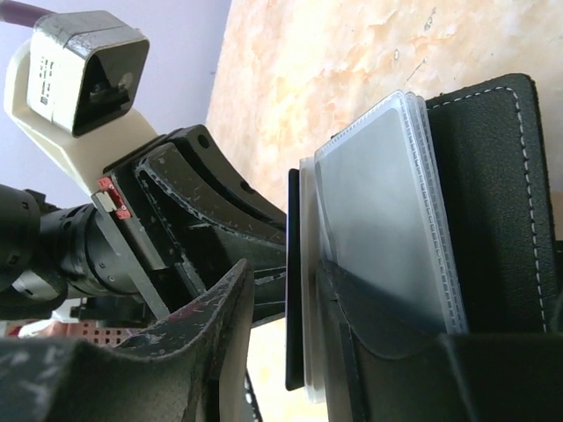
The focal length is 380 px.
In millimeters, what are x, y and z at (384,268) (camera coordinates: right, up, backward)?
(31, -17, -111)

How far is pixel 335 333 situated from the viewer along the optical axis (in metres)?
0.089

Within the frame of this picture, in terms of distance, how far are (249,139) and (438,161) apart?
35.1 cm

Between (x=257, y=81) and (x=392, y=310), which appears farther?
(x=257, y=81)

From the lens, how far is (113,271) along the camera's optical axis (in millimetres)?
200

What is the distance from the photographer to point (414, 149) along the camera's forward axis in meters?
0.097

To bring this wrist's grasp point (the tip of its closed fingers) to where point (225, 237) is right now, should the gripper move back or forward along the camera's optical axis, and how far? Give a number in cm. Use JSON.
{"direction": "forward", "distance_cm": 4.0}

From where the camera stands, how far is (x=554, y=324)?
0.078 m

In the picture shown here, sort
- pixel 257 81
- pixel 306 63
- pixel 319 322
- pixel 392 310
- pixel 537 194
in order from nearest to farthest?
1. pixel 537 194
2. pixel 392 310
3. pixel 319 322
4. pixel 306 63
5. pixel 257 81

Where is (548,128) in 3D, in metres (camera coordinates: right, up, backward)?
(0.092, 0.028, -0.126)

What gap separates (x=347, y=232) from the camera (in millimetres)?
127

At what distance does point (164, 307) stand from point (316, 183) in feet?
0.330

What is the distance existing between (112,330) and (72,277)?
26.4cm

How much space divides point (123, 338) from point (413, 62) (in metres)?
0.424

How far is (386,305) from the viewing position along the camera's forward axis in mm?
111

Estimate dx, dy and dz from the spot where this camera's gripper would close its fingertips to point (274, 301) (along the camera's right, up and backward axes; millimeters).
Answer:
(-6, -26, -51)

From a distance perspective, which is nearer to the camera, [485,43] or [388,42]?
[485,43]

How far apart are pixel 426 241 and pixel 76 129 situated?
14.9 centimetres

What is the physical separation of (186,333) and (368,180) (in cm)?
6.8

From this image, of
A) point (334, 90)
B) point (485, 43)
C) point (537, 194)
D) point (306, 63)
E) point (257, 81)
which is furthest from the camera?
point (257, 81)

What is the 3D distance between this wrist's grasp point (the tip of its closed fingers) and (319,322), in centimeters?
2.8

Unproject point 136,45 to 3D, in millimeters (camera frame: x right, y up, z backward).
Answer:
(-62, 72, -167)

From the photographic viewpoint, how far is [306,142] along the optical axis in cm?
29.7

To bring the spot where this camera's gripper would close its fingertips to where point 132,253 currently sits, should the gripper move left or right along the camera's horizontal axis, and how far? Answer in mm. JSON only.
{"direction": "left", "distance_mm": 70}

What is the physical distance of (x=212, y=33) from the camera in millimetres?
647

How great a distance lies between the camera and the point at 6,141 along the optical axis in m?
0.634

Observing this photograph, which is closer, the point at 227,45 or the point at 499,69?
the point at 499,69
